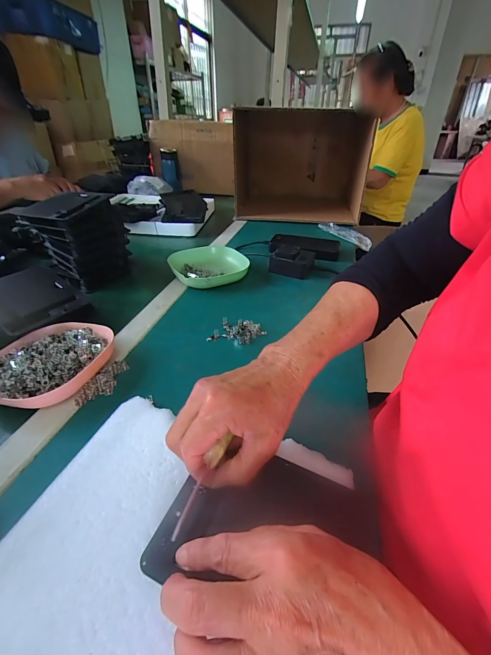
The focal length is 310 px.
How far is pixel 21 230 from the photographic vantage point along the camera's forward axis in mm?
657

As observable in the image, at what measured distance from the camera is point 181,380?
37.8 cm

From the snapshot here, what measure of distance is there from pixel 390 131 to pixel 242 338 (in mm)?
1317

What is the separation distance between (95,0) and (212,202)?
1.573 m

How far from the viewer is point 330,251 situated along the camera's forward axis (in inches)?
25.94

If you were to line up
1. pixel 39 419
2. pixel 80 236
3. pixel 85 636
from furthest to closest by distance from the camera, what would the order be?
pixel 80 236 → pixel 39 419 → pixel 85 636

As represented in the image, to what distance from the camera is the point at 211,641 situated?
14.4cm

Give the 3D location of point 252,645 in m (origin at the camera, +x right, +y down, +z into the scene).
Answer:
(0.003, 0.146, 0.141)

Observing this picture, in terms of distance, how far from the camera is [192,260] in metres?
0.616

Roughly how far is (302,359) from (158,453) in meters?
0.153

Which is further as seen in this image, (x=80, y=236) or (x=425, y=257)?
(x=80, y=236)

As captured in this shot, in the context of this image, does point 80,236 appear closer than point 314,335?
No

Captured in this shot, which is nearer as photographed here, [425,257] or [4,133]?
[425,257]

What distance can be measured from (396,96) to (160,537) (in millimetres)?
1646

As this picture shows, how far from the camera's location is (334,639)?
0.144 m

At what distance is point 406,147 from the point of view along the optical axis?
51.56 inches

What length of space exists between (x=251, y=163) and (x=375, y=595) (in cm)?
104.3

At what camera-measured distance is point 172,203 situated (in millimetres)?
882

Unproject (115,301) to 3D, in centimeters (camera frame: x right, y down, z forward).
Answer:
(-21.7, -4.4, 51.6)

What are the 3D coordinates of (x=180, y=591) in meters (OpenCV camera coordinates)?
(-0.032, 0.132, 0.153)

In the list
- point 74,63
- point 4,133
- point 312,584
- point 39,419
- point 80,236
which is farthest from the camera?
point 74,63

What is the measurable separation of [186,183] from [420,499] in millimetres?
1245

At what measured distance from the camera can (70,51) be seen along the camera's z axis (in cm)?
162.7
